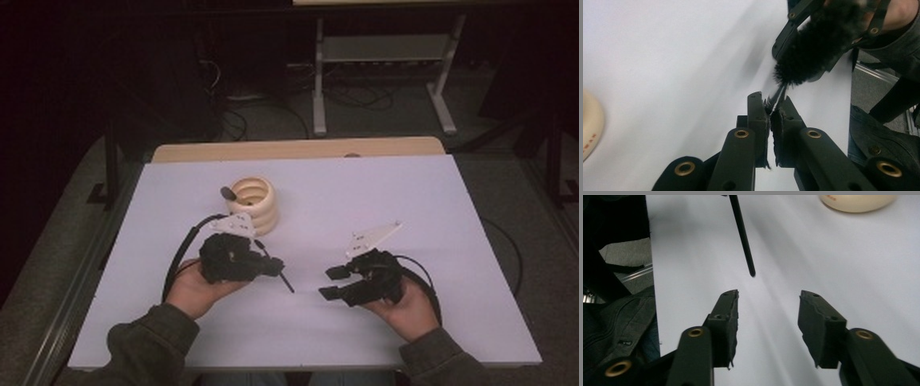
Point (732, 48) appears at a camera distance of 273 mm.
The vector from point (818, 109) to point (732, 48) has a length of 158 mm.
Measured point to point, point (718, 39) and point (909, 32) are 266 mm apart.
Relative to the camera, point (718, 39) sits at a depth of 277 mm.
